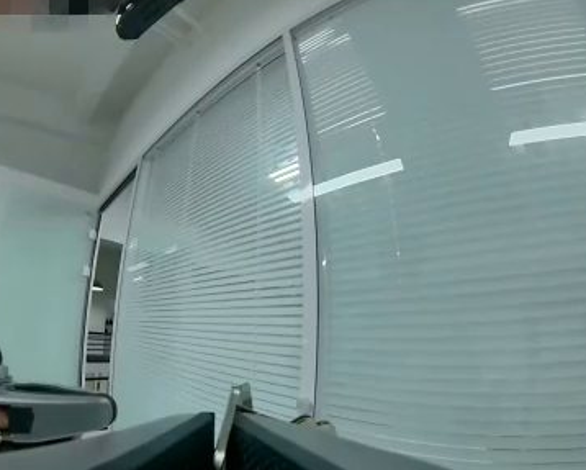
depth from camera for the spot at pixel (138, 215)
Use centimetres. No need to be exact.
Roughly 121 cm.

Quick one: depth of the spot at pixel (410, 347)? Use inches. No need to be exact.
Roughly 15 in from the viewpoint.

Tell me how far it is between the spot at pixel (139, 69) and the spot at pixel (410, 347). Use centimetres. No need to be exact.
I'd say 269 cm.

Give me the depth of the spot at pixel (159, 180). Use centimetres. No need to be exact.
The camera is 118 cm from the spot at pixel (159, 180).

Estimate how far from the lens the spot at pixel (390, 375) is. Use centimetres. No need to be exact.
Maybe 39 cm.

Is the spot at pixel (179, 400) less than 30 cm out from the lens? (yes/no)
No

